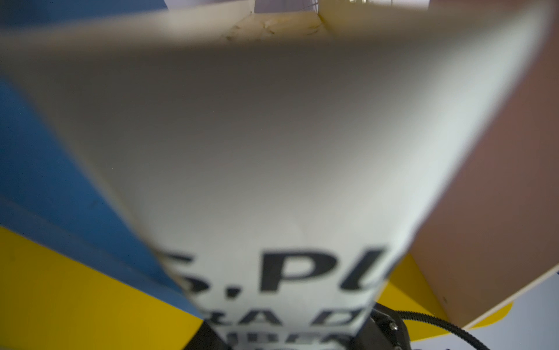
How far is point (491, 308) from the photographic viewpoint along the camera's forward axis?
0.758 feet

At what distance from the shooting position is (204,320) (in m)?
0.063

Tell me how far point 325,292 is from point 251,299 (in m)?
0.019

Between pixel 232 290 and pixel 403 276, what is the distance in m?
0.453

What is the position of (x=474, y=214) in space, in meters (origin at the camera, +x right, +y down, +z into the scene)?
(0.213, 0.044, 0.218)

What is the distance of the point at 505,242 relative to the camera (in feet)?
0.623

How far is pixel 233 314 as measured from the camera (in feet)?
0.182

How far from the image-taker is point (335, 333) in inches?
2.38

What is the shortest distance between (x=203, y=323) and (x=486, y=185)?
265 mm

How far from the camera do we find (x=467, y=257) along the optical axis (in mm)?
247

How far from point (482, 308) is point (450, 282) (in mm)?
53

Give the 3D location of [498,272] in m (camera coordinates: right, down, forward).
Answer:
(0.228, 0.099, 0.208)

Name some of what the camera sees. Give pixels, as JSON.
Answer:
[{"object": "cover", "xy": [272, 152]}]

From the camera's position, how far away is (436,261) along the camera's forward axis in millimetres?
318

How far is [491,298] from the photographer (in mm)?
226
